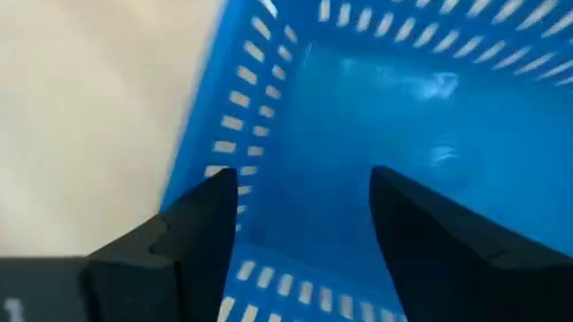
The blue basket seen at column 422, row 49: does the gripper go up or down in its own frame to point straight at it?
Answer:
In the end effector's frame, pointing straight at the blue basket seen at column 422, row 49 requires the gripper to move up.
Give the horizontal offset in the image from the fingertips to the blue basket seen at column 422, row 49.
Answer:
4.8 cm to the right to line up with the blue basket.
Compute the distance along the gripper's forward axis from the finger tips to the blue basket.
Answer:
4.7 cm in the pointing direction.
